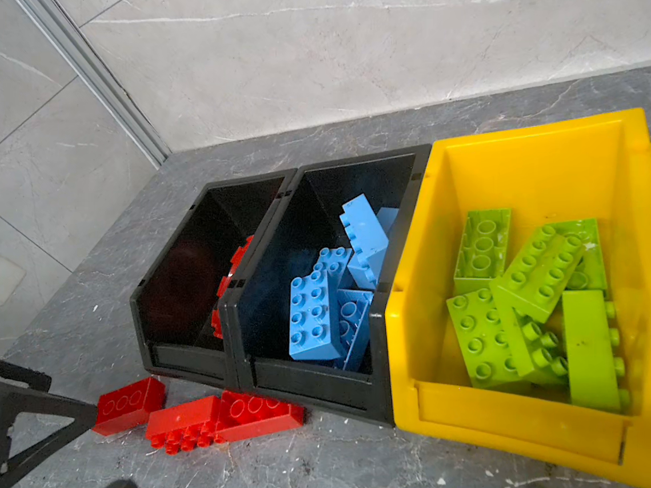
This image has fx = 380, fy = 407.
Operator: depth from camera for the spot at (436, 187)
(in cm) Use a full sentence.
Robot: Along the camera's viewing axis, the spot at (436, 187) is 25.4 cm out.
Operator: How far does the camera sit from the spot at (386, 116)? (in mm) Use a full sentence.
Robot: The depth of the spot at (386, 116) is 500 mm.
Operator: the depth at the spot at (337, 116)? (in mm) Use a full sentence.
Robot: The estimated depth of the spot at (337, 116) from the camera is 587 mm.
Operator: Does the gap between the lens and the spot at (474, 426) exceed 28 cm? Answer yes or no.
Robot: No.
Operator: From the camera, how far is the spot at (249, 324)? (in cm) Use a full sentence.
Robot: In this image, the depth of the spot at (249, 324) is roughly 27.0 cm.
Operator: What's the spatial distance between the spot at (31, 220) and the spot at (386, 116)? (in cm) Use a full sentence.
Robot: Taking depth into account, the spot at (31, 220) and the spot at (386, 116) are 61.3 cm apart.
